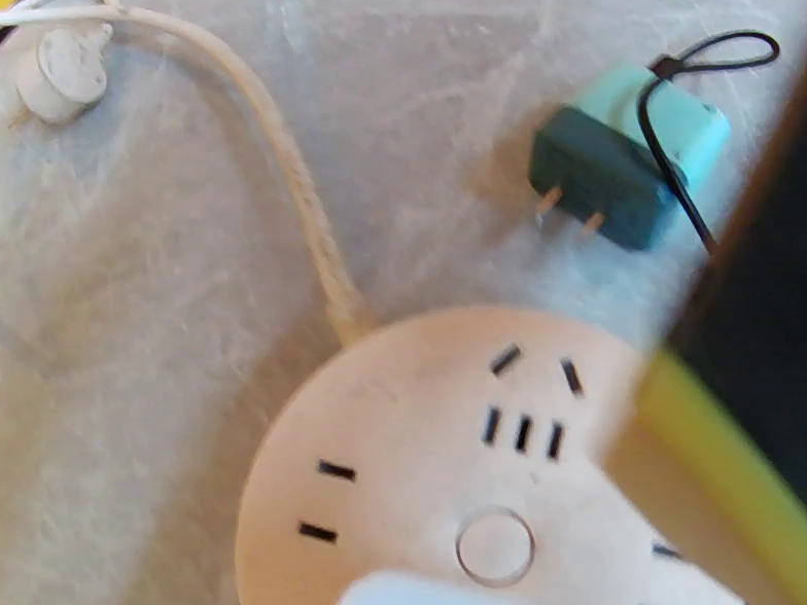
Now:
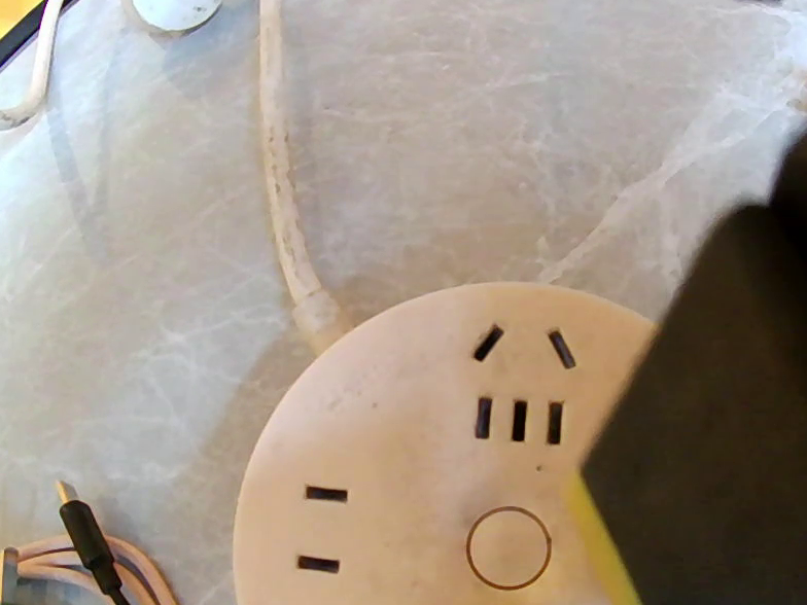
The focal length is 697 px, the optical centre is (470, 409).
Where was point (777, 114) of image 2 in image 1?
[465, 215]
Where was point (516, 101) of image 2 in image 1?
[203, 312]
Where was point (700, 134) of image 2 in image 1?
[388, 275]
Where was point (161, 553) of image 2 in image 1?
out of view
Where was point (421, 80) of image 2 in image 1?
[116, 321]
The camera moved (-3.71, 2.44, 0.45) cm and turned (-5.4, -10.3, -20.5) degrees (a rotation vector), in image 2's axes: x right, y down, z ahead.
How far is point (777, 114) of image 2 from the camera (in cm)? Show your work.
Match in image 1: (465, 215)
Lens distortion: too large to triangulate
Estimated depth ≈ 17.5 cm
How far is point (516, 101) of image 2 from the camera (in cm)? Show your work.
Match in image 1: (203, 312)
Lens distortion: too large to triangulate
Estimated depth ≈ 18.0 cm
